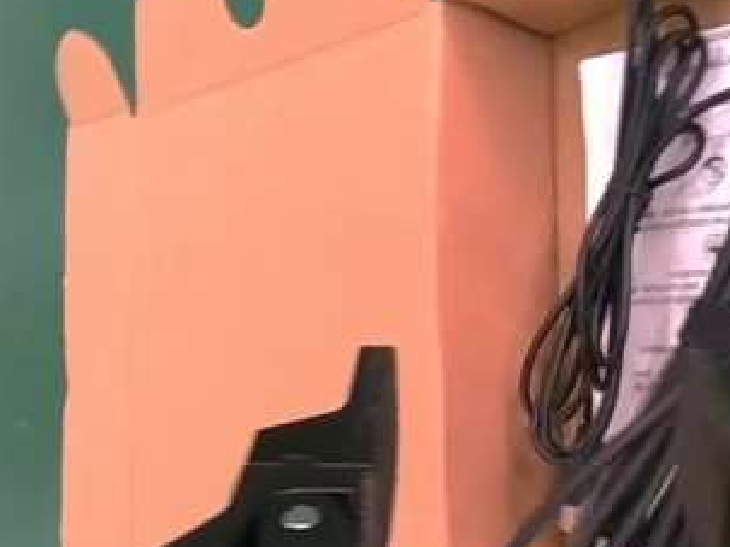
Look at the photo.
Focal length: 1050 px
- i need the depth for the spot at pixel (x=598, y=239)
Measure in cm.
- 30.0cm
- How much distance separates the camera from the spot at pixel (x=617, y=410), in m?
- 0.304m
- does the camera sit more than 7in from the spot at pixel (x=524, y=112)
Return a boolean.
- true
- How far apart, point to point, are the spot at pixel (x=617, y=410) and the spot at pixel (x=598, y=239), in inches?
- 2.0in
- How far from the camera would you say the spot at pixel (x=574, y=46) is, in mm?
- 331mm
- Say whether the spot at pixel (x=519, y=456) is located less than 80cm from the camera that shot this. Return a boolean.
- true
